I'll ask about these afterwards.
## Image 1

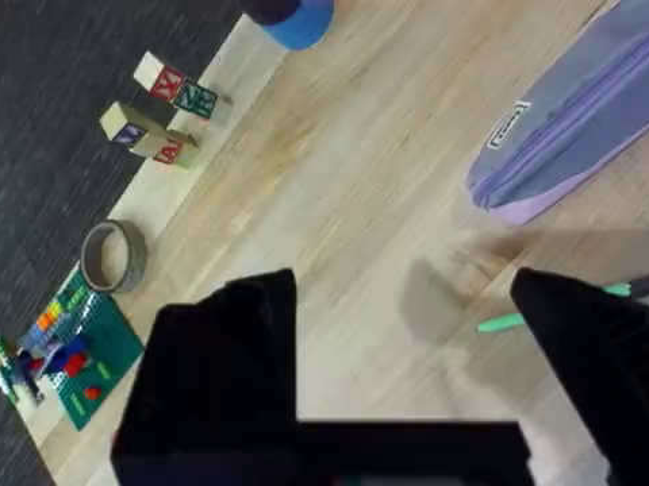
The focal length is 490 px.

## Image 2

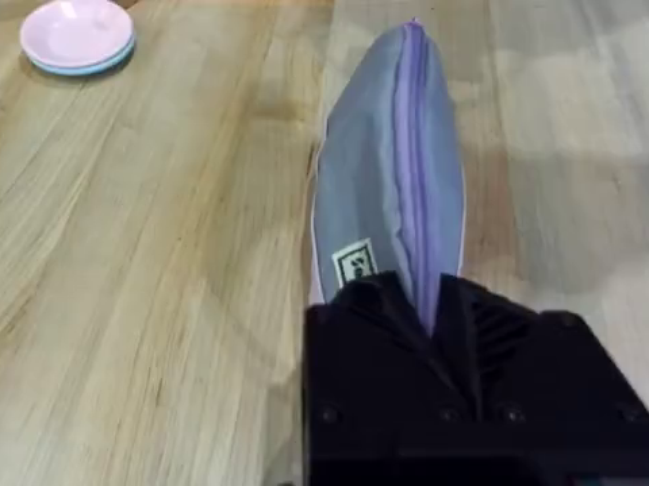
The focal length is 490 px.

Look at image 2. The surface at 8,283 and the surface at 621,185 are 393 millimetres apart.
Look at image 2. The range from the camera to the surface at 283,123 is 348 millimetres.
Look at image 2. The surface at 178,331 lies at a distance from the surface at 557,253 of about 233 millimetres.
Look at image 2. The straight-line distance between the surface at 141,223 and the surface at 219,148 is 75 millimetres.
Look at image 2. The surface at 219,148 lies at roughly 329 millimetres from the camera.
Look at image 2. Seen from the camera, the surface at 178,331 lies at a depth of 258 millimetres.
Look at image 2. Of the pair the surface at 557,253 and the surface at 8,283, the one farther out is the surface at 557,253.
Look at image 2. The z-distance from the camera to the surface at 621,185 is 353 millimetres.
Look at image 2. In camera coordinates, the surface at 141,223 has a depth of 291 millimetres.
